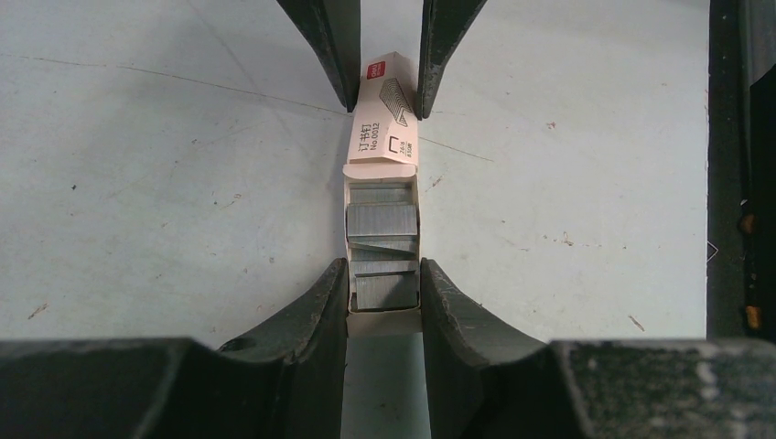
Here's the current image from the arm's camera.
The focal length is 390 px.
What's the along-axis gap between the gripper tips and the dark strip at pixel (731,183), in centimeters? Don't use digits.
Five centimetres.
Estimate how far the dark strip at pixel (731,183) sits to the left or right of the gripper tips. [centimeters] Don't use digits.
Right: sixteen centimetres.
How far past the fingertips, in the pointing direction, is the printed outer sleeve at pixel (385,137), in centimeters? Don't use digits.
Four centimetres.
